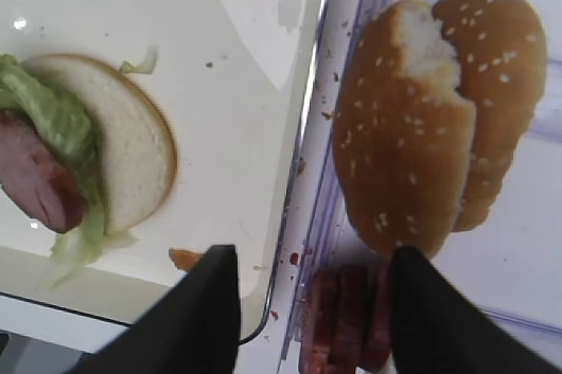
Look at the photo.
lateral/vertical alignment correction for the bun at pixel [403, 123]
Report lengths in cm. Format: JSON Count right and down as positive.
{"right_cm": 2.4, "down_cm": -2.9}

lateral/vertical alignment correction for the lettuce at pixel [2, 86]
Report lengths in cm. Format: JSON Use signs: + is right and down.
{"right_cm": -12.4, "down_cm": -1.9}

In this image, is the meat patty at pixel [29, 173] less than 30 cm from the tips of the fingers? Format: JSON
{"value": true}

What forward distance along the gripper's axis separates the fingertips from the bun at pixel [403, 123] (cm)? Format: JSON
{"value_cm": 3.1}

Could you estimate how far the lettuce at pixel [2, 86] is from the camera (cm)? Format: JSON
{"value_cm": 20.9}

